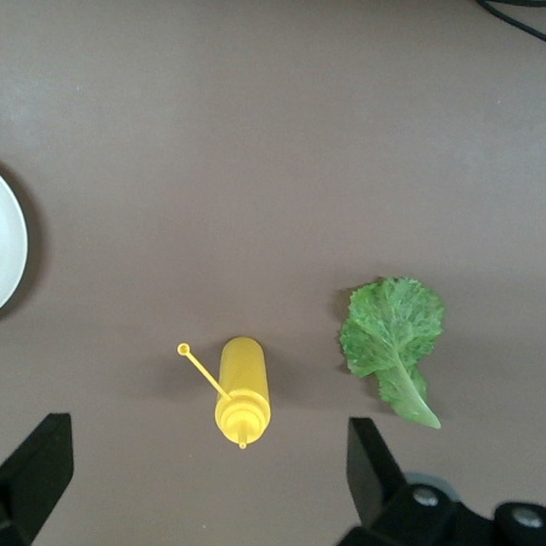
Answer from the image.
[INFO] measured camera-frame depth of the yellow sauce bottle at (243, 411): 39 centimetres
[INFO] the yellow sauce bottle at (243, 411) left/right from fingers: 1 centimetre right
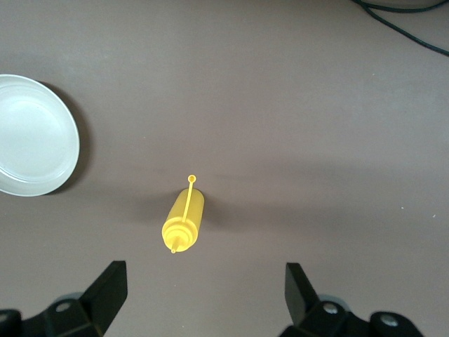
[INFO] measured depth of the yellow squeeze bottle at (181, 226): 34 centimetres
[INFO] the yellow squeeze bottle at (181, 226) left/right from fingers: 4 centimetres left
